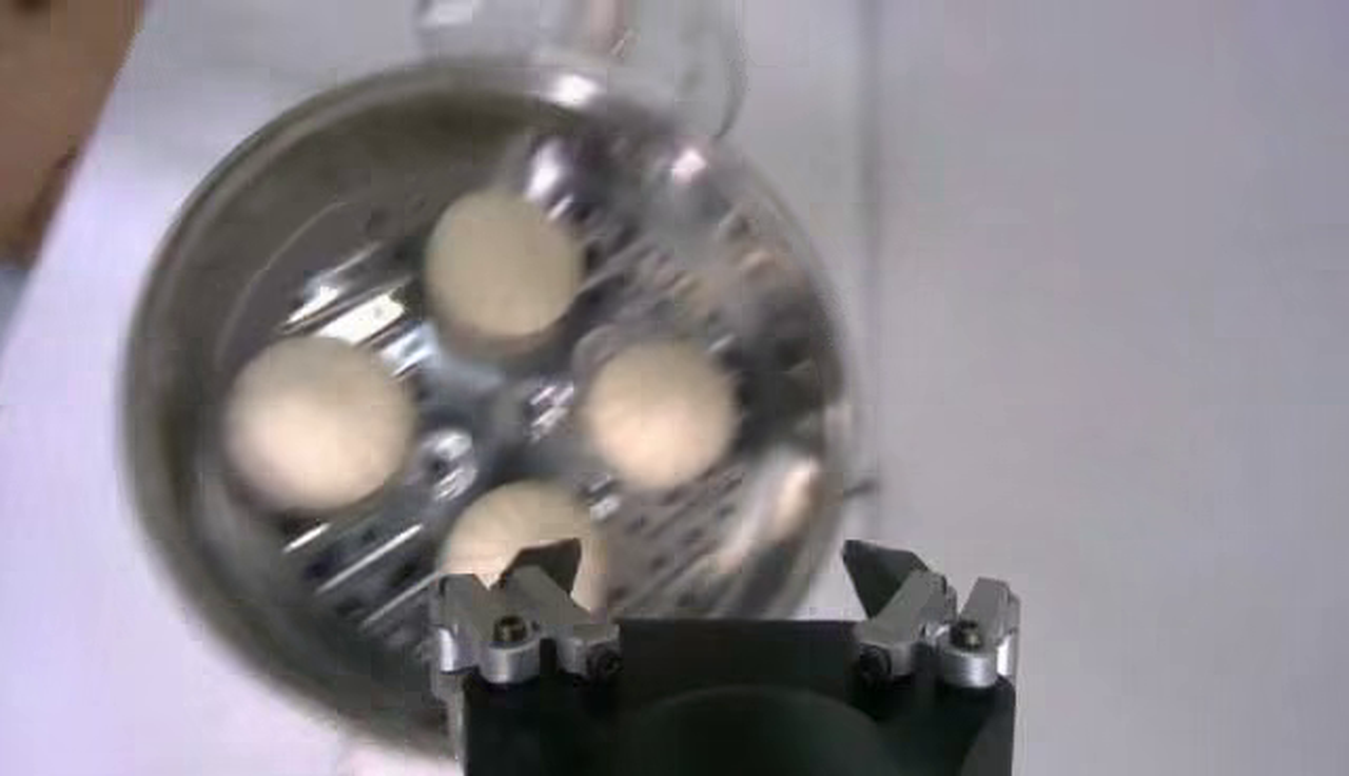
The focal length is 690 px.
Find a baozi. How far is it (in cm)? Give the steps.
Location: (502, 262)
Endpoints: (432, 231), (563, 312)
Size in the image = √((563 − 432)² + (312 − 231)²) = 154 px
Physical size ≈ 7.6 cm
Distance = focal length × physical size ÷ size in the image = 690 × 7.6 ÷ 154 = 34.1 cm
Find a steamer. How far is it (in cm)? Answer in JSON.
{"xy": [171, 422], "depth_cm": 26.6}
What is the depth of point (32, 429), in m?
0.408
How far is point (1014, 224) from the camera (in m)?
0.480
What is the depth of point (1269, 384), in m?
0.302
